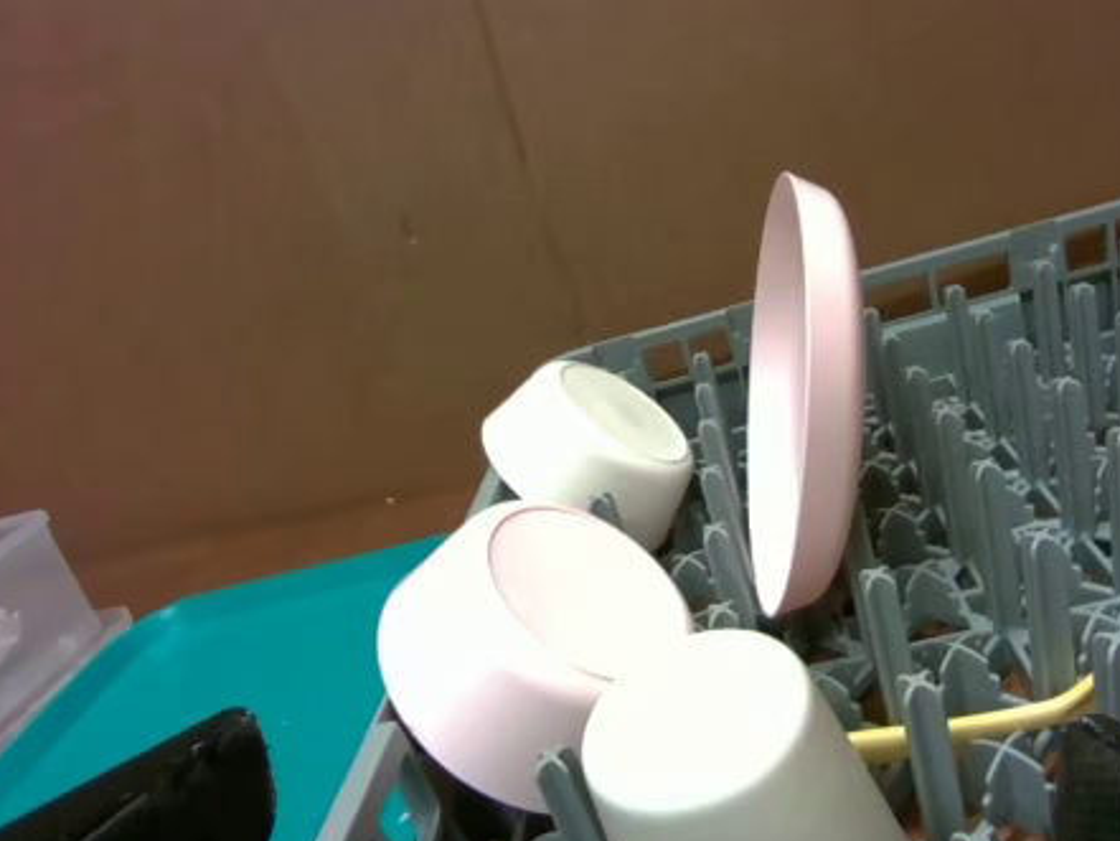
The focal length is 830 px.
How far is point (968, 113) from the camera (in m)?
0.53
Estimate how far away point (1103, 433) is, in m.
0.47
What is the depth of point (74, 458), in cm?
73.6
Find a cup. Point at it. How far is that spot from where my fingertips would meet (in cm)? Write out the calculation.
Where the fingertips would meet: pixel (658, 756), depth ≈ 9.5 cm
Cup: pixel (542, 605), depth ≈ 27.7 cm
Forward = object depth - fingertip depth = 27.7 - 9.5 = 18.2 cm
Right of the fingertips ≈ -4.0 cm
Down from the fingertips ≈ 1.6 cm
Straight-line distance = sqrt(forward^2 + right^2 + down^2) = sqrt(18.2^2 + (-4.0)^2 + 1.6^2) = 18.7 cm
